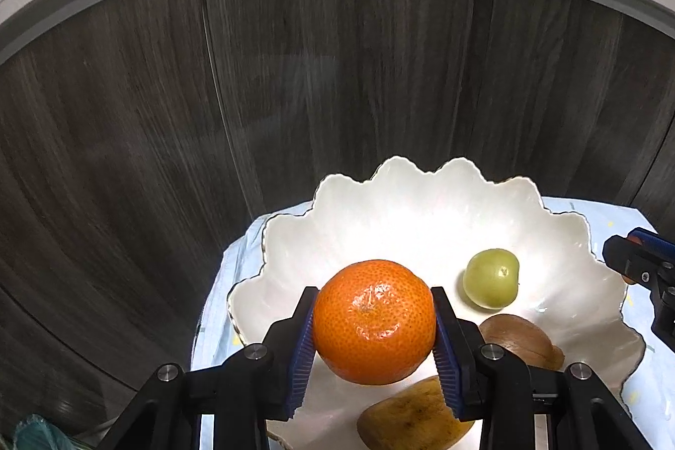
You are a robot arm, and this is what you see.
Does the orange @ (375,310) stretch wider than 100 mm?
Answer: Nope
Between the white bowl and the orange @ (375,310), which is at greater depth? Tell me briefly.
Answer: The white bowl is further away.
